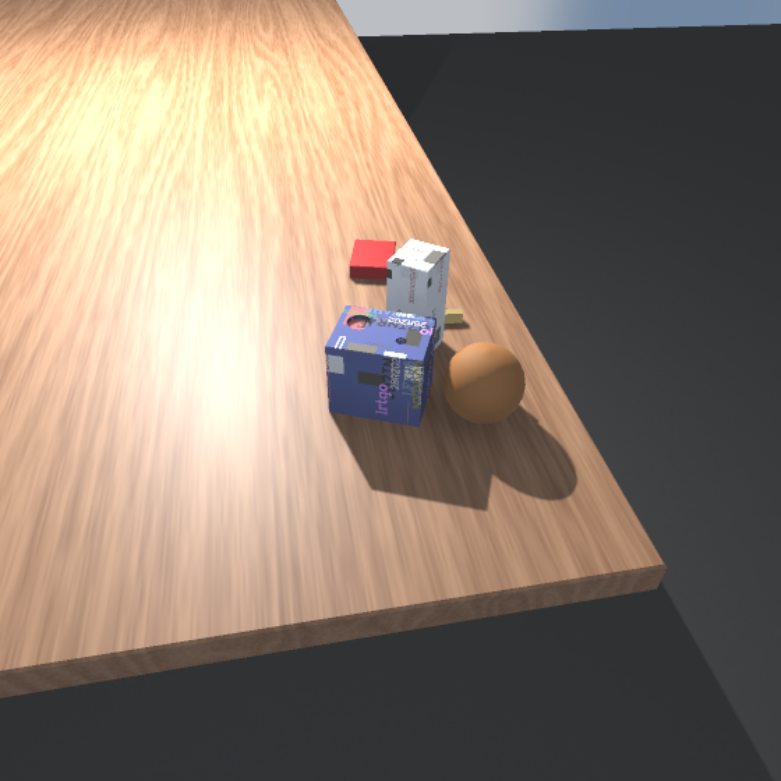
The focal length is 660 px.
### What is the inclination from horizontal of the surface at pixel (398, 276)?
90 degrees

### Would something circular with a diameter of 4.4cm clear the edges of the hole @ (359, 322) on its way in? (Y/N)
N

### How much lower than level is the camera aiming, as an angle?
41 degrees

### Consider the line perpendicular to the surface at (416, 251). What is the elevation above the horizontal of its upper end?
90 degrees

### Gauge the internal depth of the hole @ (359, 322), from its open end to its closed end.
0.4cm

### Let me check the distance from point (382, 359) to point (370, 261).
24.2cm

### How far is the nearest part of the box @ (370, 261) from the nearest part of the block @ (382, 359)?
15.6cm

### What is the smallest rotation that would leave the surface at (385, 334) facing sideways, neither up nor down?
90 degrees

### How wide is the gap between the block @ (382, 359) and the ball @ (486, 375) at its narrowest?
1.3cm

